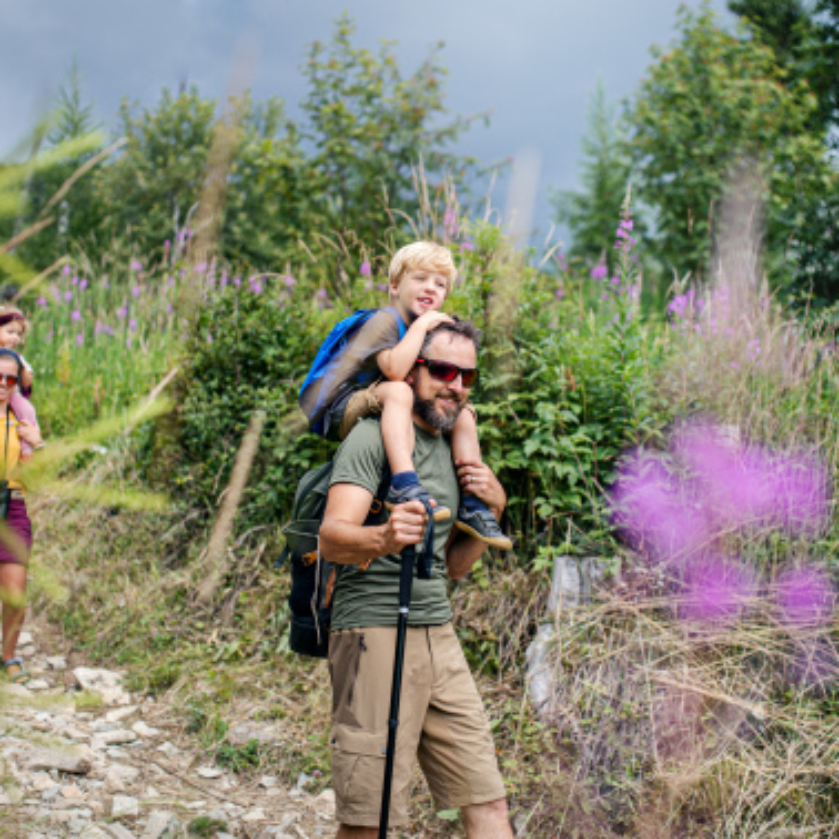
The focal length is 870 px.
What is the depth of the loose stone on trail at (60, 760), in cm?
366.8
